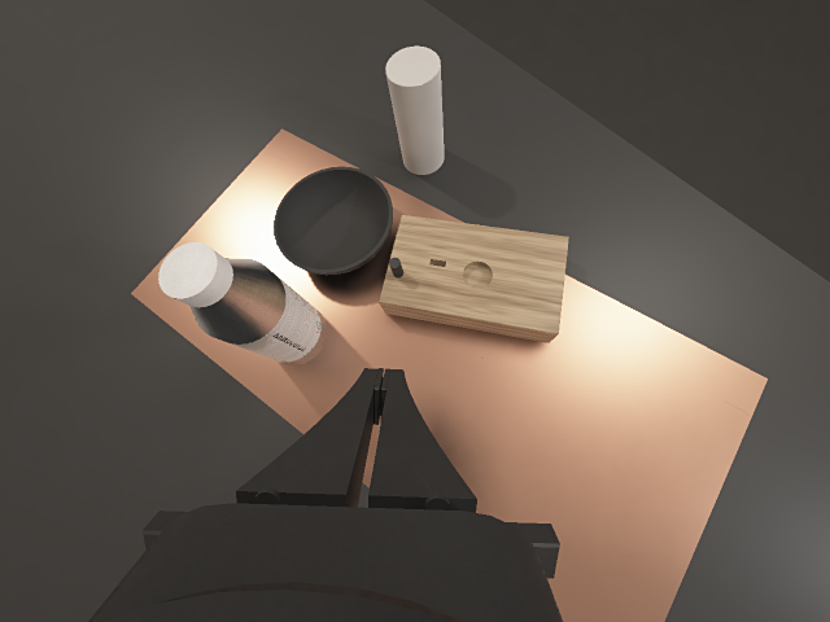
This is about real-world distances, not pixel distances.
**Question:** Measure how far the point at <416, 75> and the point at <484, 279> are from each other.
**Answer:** approx. 15.0 cm

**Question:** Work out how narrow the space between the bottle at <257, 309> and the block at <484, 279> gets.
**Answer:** approx. 4.9 cm

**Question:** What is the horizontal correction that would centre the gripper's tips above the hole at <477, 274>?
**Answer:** approx. 10.3 cm

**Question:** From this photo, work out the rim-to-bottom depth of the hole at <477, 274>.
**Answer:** approx. 0.6 cm

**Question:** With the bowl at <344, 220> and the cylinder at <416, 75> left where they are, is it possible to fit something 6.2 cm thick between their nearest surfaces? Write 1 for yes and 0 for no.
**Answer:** 0

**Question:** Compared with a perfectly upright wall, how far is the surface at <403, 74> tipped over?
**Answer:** approx. 90°

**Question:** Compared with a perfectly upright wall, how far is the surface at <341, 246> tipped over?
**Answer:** approx. 90°

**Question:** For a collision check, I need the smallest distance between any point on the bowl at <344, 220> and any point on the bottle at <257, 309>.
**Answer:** approx. 2.0 cm

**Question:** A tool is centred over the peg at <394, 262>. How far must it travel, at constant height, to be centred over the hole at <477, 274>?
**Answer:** approx. 5.9 cm

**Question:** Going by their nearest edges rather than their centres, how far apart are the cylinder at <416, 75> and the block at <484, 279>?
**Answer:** approx. 6.1 cm

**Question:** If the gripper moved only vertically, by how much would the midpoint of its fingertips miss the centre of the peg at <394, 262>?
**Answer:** approx. 9.5 cm

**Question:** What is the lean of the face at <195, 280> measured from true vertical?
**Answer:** approx. 90°

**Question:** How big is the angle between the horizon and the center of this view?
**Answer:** approx. 71°

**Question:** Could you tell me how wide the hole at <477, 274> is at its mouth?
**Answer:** approx. 2.2 cm

